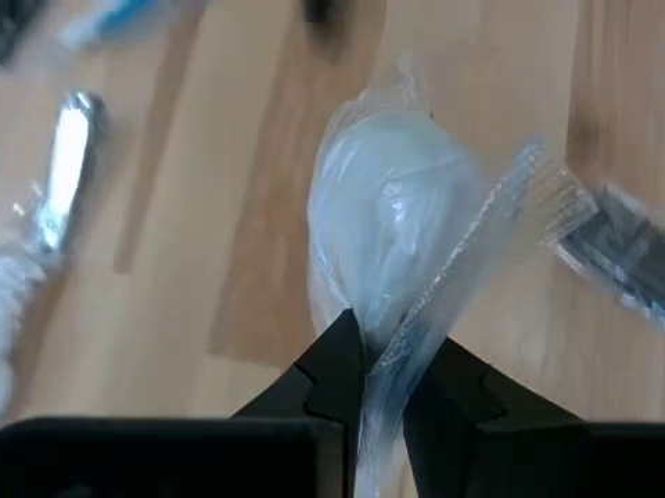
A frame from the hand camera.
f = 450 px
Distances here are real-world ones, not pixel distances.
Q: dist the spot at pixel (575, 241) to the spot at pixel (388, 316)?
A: About 130 mm
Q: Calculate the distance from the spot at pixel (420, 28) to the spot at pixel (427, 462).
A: About 193 mm
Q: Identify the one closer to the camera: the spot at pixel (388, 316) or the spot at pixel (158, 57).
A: The spot at pixel (388, 316)
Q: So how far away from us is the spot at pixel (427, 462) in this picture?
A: About 77 mm
